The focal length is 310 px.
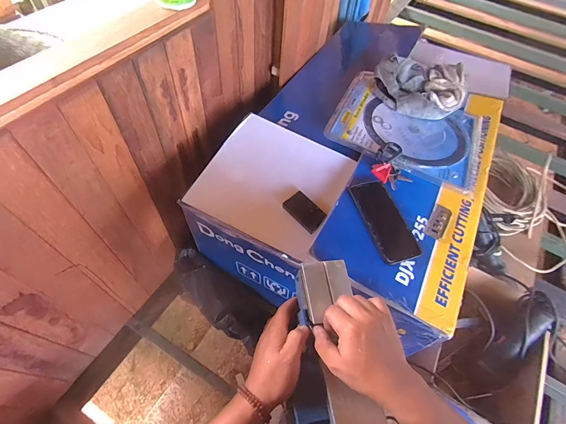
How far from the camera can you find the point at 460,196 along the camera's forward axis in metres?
0.634

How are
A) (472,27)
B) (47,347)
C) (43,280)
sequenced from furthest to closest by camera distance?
(472,27) → (47,347) → (43,280)

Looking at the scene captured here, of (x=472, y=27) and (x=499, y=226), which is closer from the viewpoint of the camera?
(x=499, y=226)

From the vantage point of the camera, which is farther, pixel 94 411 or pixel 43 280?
pixel 94 411

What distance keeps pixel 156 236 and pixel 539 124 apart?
6.312ft

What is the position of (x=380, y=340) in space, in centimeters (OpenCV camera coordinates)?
(11.6, 15.3, 36.7)

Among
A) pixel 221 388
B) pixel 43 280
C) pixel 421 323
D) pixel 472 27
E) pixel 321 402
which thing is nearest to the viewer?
pixel 321 402

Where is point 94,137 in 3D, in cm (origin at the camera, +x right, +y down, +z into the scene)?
(-30.1, -11.8, 49.3)

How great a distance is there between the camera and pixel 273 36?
2.588 feet

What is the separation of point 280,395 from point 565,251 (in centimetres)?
132.4

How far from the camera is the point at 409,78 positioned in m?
0.769

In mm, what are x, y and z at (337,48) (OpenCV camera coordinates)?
(208, -618, 1170)

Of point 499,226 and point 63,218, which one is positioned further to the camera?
point 499,226

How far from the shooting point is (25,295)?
52.1 centimetres

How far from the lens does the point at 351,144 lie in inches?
26.38

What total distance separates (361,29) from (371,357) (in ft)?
3.932

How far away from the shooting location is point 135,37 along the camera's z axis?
0.484 metres

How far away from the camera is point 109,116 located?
49.6 cm

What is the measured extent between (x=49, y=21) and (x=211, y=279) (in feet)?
2.371

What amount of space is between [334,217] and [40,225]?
0.478 metres

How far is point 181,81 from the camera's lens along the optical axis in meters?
0.596

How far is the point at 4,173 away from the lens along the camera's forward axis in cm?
40.1

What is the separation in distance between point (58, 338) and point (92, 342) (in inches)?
4.95
